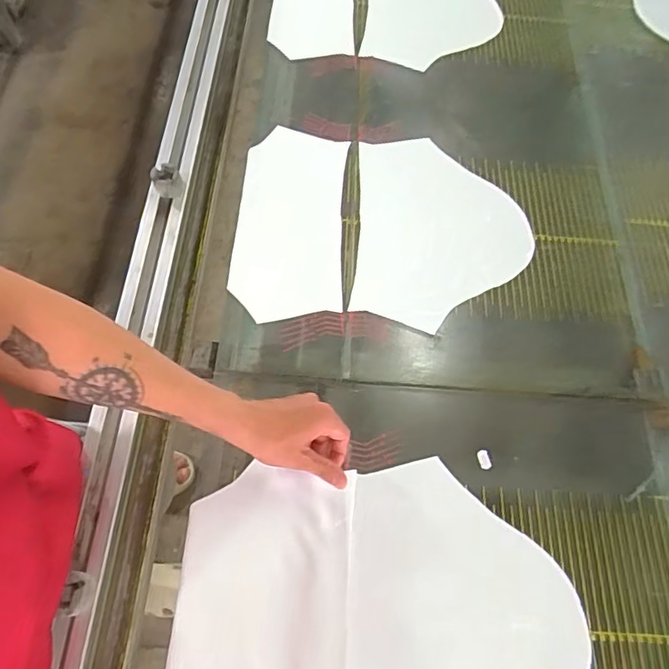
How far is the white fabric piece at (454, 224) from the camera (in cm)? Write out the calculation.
Edge pixels: (428, 140), (428, 334)
Actual size: about 26.9 cm
Size in pixels = 334 - 140 = 194 px
Focal length: about 530 px
Distance = focal length * actual size / size in pixels = 530 * 26.9 / 194 = 73.5 cm
